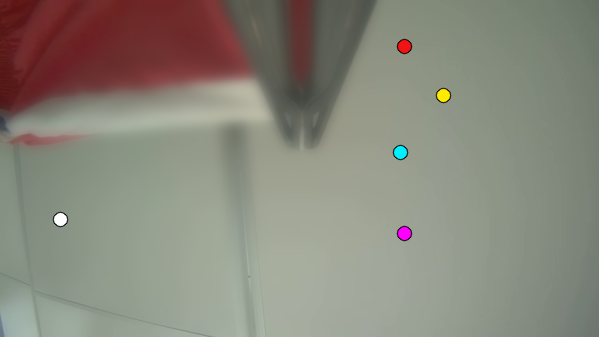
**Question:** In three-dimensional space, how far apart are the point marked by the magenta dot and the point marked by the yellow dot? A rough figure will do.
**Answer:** They're about 27 cm apart.

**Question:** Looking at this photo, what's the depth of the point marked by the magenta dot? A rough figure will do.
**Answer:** Roughly 44 cm from the viewpoint.

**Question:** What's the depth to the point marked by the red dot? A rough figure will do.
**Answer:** 42 cm or so.

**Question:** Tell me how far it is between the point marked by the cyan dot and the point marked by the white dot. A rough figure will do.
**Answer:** They're about 115 cm apart.

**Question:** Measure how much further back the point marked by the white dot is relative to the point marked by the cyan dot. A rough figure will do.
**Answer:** 36 cm behind.

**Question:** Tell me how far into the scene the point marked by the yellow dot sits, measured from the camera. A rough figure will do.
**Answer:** About 41 cm.

